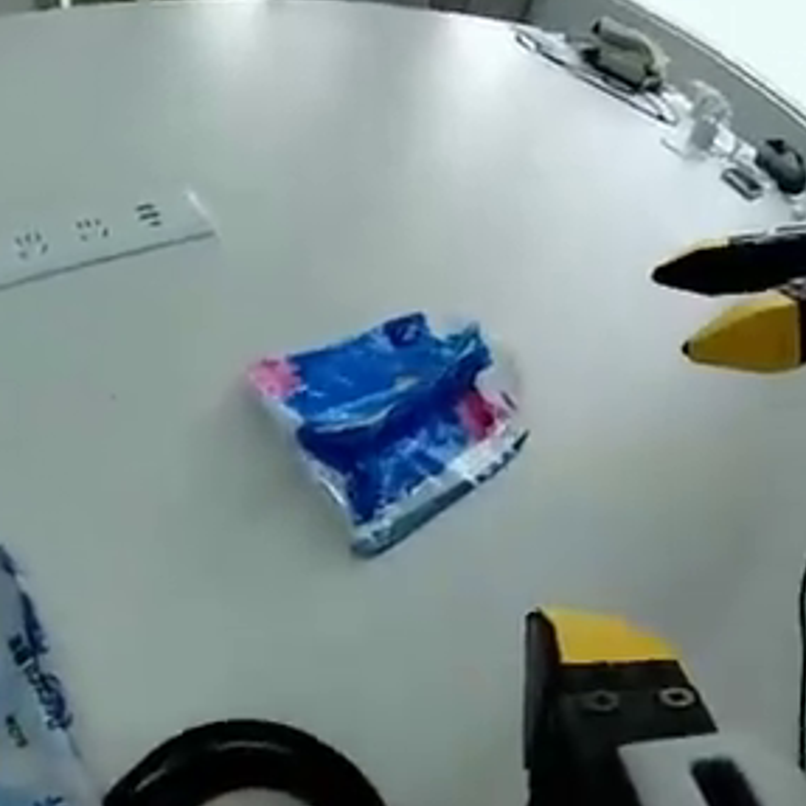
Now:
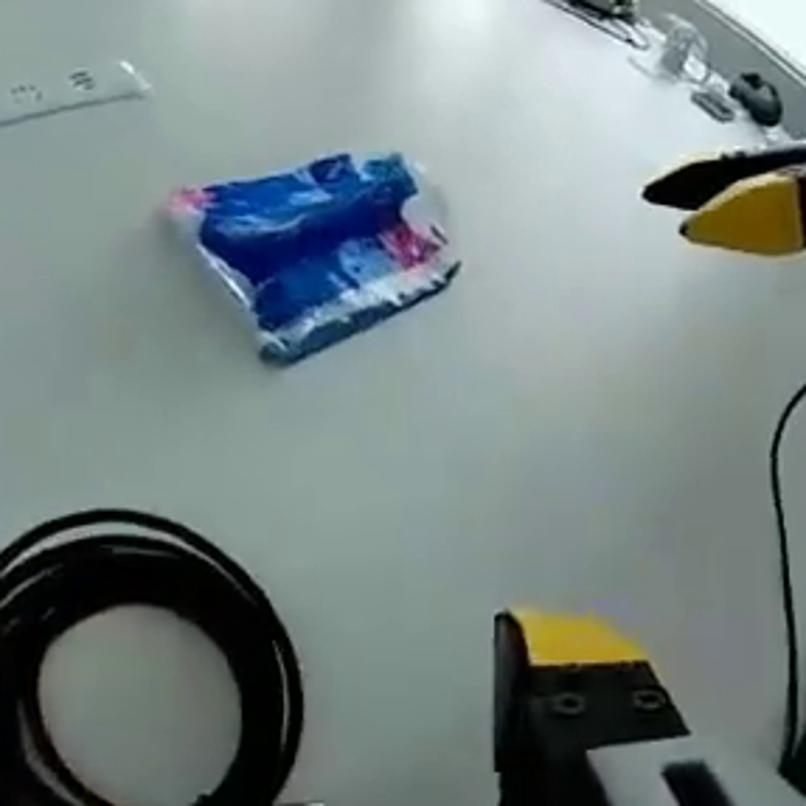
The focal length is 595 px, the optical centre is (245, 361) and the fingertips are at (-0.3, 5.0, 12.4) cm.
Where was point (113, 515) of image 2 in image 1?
[235, 720]
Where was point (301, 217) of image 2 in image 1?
[389, 407]
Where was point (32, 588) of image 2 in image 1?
[162, 777]
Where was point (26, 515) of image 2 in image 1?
[158, 726]
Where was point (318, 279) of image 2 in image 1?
[402, 465]
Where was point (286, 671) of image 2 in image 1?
out of view
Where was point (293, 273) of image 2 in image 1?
[378, 462]
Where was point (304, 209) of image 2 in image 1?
[392, 399]
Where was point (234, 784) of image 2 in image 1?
out of view
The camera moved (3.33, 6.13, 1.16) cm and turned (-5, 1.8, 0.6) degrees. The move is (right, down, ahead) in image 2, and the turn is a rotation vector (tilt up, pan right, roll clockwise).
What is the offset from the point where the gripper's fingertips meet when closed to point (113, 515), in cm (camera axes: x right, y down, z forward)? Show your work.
Same point in image 1: (235, 720)
Lens distortion: too large to triangulate
Depth by eye ≈ 18.5 cm
Right of the camera ≈ -4.3 cm
Down from the camera ≈ 5.0 cm
Offset = (right, down, depth) - fingertips = (-4.3, 5.0, 18.5) - (-0.3, 5.0, 12.4) = (-4.0, 0.0, 6.1) cm
Between the fingers? no
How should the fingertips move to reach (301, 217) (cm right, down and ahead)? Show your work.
Same point in image 1: (389, 407)
Lens distortion: small
Corrected for the turn = (389, 407) rotated by (5, -1.8, -0.6) degrees = (369, 353)
Shift in y = 353 - 217 = 136 px
Pixels from centre = 353 - 361 = -8 px
Depth = (focal length × move down - pixels from centre × move ahead) / shift = (595 × 6.13 - (-8) × 1.16) / 136 = (3647.35 - (-9.28)) / 136 = 3656.63 / 136 = 26.9 cm
Right of the camera ≈ 2.6 cm
Down from the camera ≈ -6.7 cm
Offset = (right, down, depth) - fingertips = (2.6, -6.7, 26.9) - (-0.3, 5.0, 12.4) = (2.9, -11.7, 14.5) cm
Between the fingers? no
